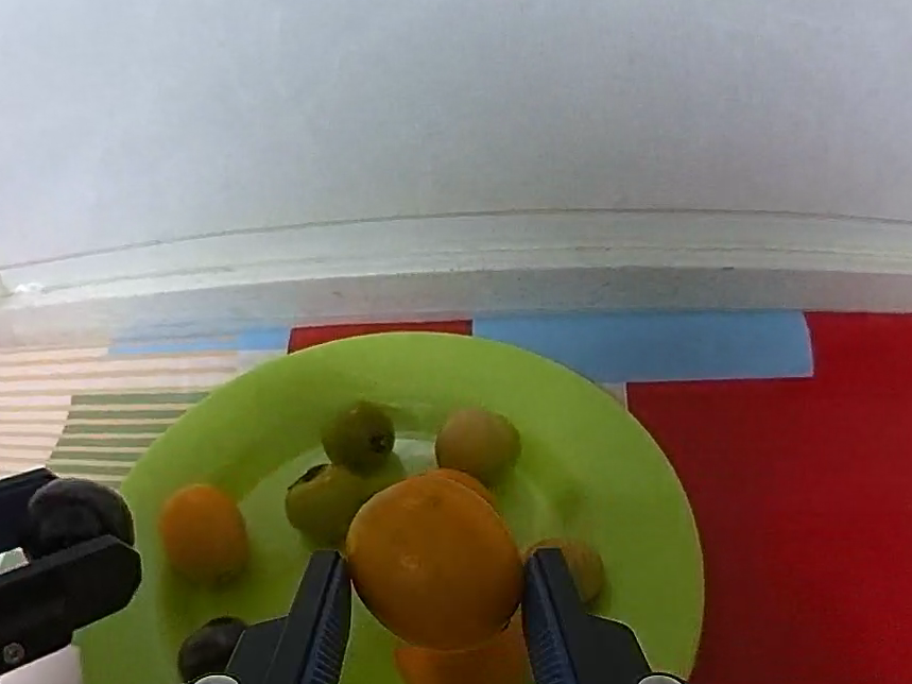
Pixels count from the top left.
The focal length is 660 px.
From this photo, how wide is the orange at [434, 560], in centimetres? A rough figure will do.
The orange at [434, 560] measures 3 centimetres across.
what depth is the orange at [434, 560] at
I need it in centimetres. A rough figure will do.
The orange at [434, 560] lies at roughly 11 centimetres from the camera.
